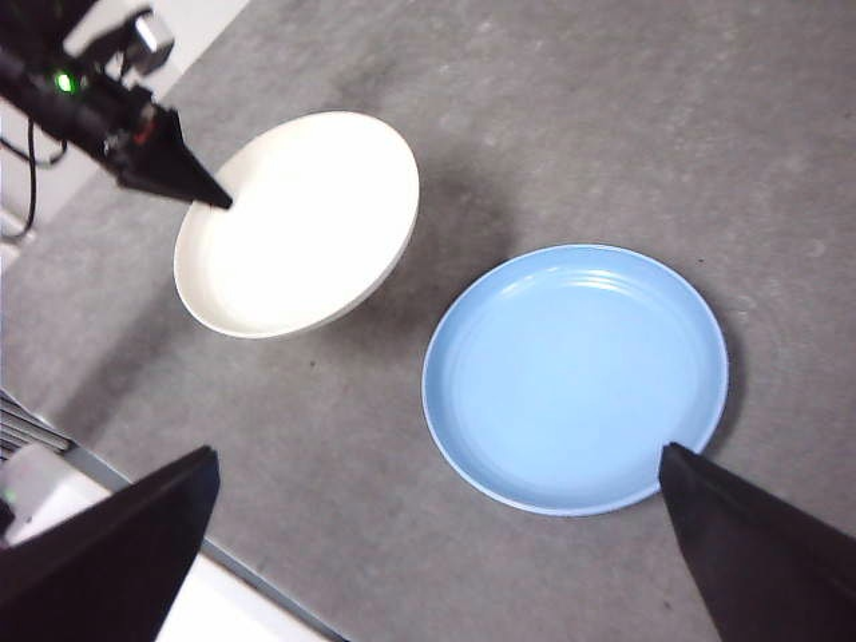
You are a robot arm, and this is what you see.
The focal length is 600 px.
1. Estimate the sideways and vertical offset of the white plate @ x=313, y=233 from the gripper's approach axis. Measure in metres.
left 0.094, then down 0.032
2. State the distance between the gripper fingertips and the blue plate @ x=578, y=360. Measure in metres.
0.314
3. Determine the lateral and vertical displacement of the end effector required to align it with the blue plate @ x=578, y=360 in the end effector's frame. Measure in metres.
right 0.097, then down 0.108
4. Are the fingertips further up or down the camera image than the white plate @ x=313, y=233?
down
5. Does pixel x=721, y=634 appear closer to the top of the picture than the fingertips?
no
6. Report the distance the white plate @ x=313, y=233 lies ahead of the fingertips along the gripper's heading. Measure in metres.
0.342
